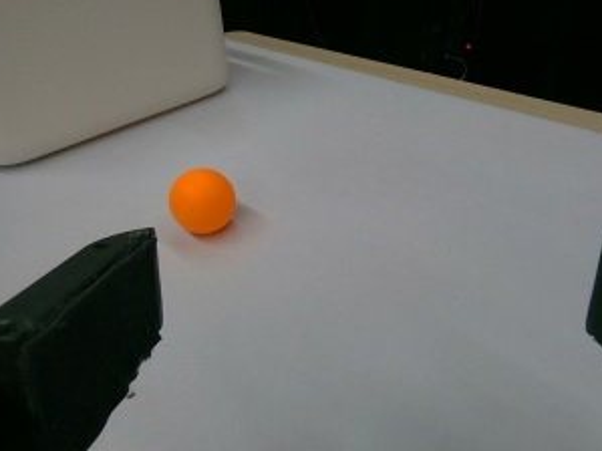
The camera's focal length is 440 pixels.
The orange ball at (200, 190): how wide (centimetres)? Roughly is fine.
About 4 centimetres, judging by the image.

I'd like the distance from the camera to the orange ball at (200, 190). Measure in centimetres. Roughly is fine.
Around 26 centimetres.

